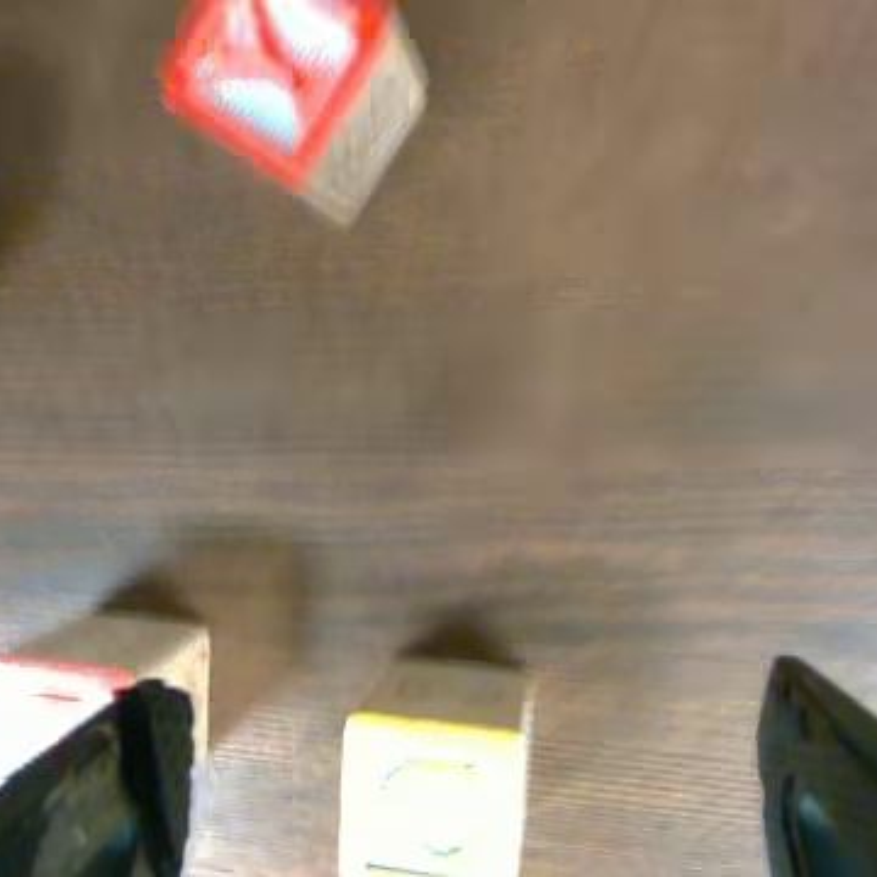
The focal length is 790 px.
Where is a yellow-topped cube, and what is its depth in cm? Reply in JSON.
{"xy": [439, 727], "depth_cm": 13.2}
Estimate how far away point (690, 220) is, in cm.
14.7
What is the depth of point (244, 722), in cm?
16.9
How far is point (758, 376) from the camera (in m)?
0.146
